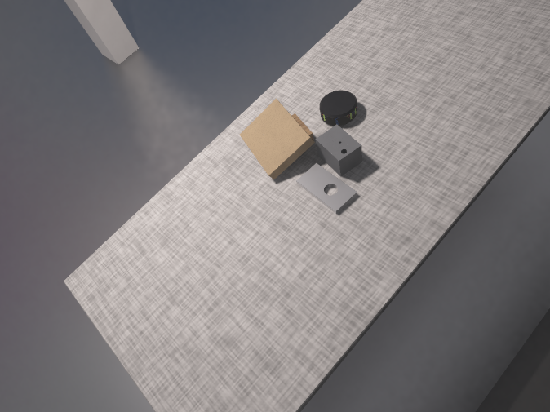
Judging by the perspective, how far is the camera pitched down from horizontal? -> 57 degrees.
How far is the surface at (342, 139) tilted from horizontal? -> 1 degree.
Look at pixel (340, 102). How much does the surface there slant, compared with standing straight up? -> 90 degrees.
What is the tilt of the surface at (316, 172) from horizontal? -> 0 degrees.
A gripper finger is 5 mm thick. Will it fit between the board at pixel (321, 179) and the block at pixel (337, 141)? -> Yes.
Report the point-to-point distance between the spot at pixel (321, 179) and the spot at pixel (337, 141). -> 85 mm.
